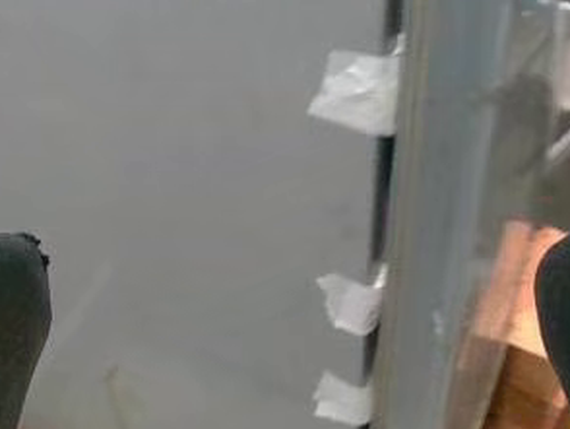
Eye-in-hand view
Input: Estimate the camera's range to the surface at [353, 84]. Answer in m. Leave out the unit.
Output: 0.323
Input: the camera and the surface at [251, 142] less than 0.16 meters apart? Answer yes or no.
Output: No.
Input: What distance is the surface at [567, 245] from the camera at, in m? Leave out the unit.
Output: 0.102
